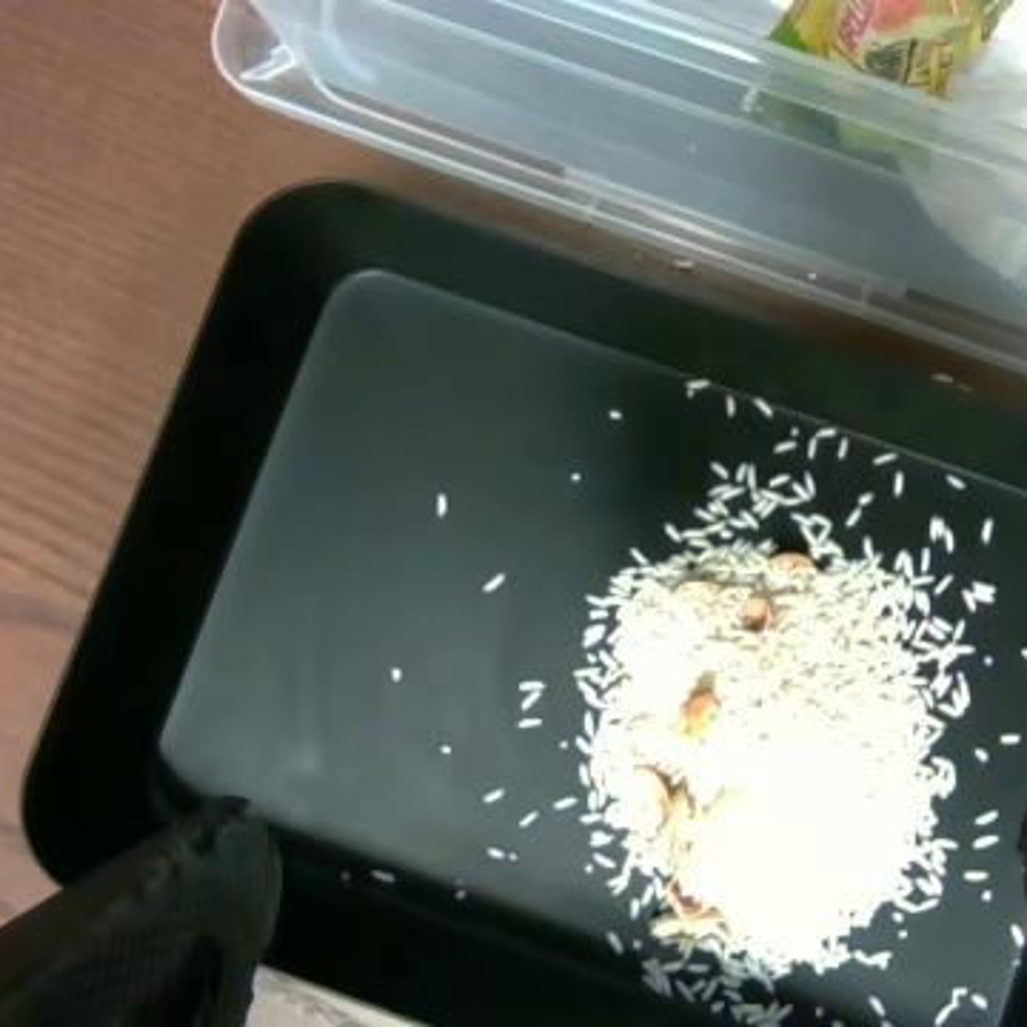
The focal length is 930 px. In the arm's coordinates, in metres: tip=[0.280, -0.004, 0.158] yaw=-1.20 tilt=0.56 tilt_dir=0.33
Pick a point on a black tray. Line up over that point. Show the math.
Black tray: pixel (420, 358)
Going straight down, the gripper lands at: (620, 698)
Error right in the image ≈ -0.058 m
Error up in the image ≈ 0.096 m
Image right, in the arm's axes = (cos(yaw), sin(yaw)) = (cos(-1.20), sin(-1.20)) = (0.362, -0.932)
Image up, in the arm's axes = (-sin(yaw), cos(yaw)) = (0.932, 0.362)
Move = error right · image right + error up · image up = -0.058 · (0.362, -0.932) + 0.096 · (0.932, 0.362) = (0.068, 0.089) m
Goal = tip + move = (0.280, -0.004) + (0.068, 0.089) = (0.348, 0.085) m
Distance to move = √(0.068² + 0.089²) = 0.112 m
Lined up to begin with (within 0.02 m)? 0.112 ≥ 0.02, so no
